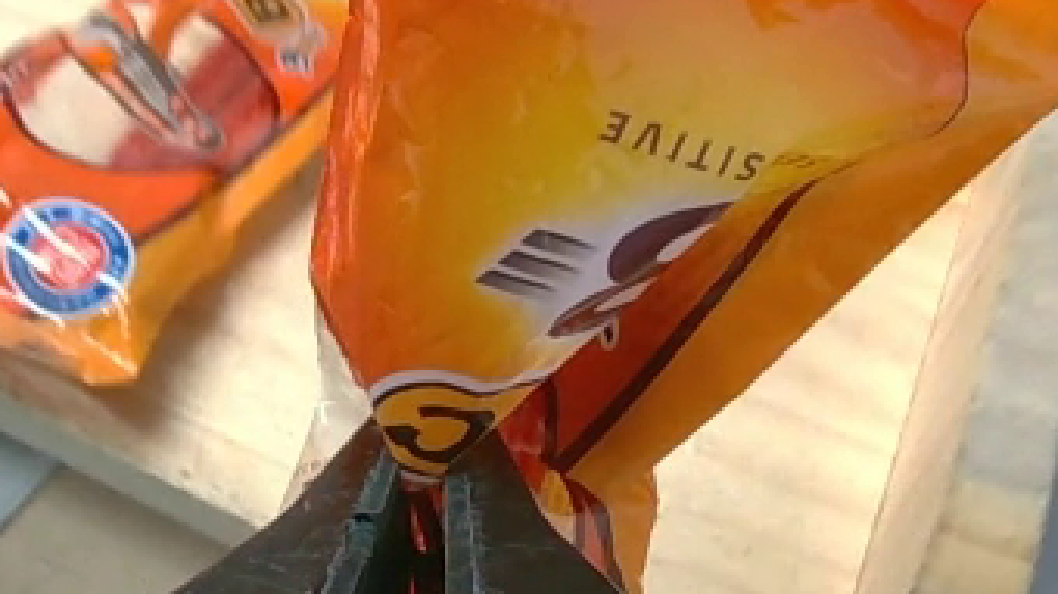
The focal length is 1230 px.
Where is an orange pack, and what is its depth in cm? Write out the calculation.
Location: (91, 172)
Edges: (37, 39), (216, 266)
Apparent size = √((216 − 37)² + (266 − 39)²) = 289 px
True size ≈ 6.0 cm
Distance from the camera = focal length × true size / apparent size = 1230 × 6.0 / 289 = 25.5 cm
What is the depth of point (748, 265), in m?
0.116
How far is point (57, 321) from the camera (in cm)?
23.0
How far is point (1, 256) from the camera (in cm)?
23.4
